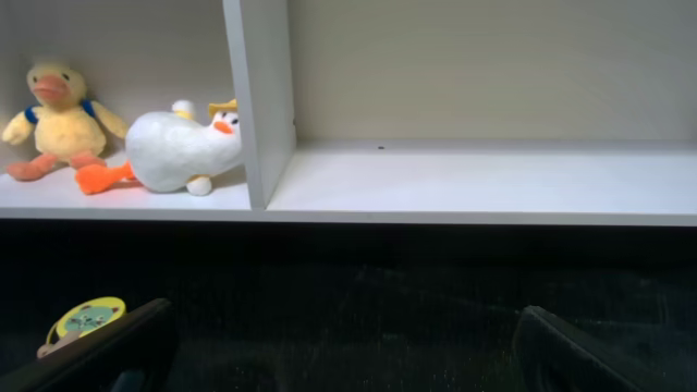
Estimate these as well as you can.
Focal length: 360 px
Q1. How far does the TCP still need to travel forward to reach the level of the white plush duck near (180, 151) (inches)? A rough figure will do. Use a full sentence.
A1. Counting only the direction the gripper points, the white plush duck near (180, 151) is ahead of the jaw tips by 9 in.

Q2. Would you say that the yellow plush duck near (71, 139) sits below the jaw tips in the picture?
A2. No.

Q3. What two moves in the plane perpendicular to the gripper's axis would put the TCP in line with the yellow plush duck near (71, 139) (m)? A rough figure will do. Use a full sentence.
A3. The in-plane displacement from the gripper axis to the yellow plush duck near (71, 139) amounts to 0.31 m to the left and 0.05 m down.

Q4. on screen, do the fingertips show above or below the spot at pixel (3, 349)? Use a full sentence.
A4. In the shot, the fingertips are above the spot at pixel (3, 349).

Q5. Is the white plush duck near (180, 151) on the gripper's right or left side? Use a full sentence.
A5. From the hand's current position, the white plush duck near (180, 151) is to the left.

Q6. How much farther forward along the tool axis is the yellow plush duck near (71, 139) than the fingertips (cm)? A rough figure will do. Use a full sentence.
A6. Only counting the approach direction, the yellow plush duck near (71, 139) is forward of the fingertip plane by 30 cm.

